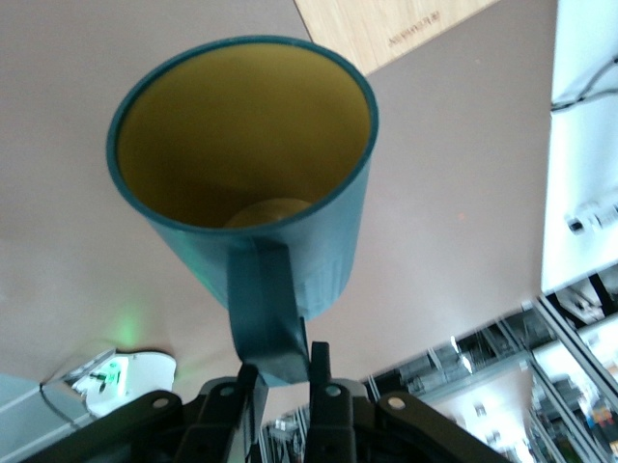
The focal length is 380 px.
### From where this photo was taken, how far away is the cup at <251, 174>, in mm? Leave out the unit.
172

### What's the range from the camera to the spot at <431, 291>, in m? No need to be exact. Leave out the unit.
1.01

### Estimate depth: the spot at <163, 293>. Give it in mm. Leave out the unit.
725

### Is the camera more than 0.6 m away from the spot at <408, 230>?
yes

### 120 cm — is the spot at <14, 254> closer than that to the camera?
yes

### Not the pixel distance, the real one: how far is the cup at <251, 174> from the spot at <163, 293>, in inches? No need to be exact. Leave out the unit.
25

